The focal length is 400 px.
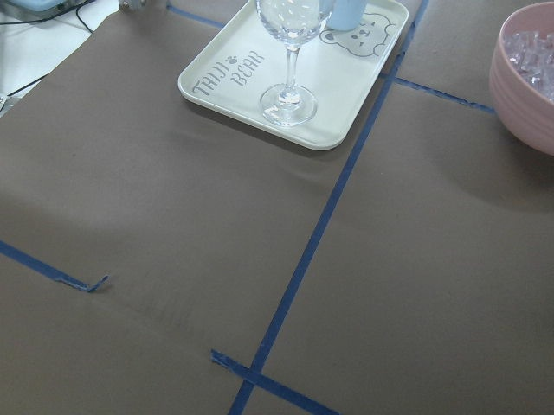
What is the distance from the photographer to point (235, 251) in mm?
396

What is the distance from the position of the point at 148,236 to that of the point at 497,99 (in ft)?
1.30

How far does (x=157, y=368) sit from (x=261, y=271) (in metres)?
0.12

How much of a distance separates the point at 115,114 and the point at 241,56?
181 millimetres

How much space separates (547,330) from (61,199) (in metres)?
0.49

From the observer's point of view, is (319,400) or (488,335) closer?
(319,400)

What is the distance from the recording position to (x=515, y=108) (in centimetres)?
41.1

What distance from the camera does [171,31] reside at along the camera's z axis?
0.57 metres

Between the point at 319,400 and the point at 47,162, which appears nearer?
the point at 319,400

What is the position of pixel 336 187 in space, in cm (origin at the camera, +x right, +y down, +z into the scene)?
(6.4, -2.5, 43.7)

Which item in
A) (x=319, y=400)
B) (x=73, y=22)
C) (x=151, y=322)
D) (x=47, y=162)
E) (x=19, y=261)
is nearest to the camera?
(x=319, y=400)

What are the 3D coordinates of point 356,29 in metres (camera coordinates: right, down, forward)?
(0.112, -0.257, 0.575)

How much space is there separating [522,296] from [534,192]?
0.13 metres

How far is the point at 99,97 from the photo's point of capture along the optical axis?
500 millimetres

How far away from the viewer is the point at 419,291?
0.38 metres

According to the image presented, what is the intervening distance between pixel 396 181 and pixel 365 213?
0.182 ft

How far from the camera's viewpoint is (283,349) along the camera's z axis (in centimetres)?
34.8

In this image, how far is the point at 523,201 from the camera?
1.416ft

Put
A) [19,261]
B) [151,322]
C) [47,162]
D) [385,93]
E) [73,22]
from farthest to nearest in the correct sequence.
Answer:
[73,22] > [385,93] > [47,162] > [19,261] > [151,322]

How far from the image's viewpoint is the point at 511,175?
0.45 meters

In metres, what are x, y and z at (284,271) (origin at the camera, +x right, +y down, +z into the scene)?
(0.007, 0.059, 0.385)

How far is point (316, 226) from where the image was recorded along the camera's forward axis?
41.2cm
